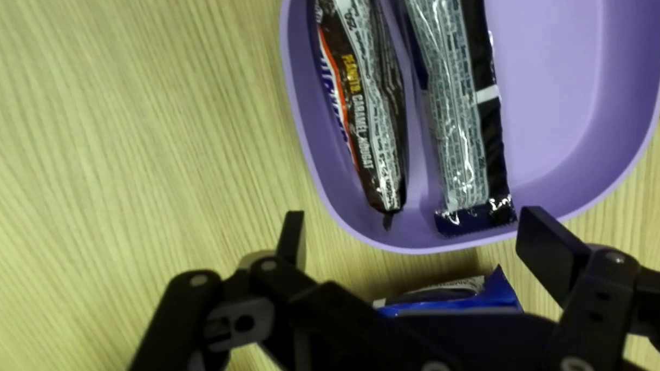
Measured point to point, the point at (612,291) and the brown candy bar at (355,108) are 13.1 centimetres apart.
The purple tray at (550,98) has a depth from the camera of 22.3 centimetres.
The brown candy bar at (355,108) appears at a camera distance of 19.5 centimetres.
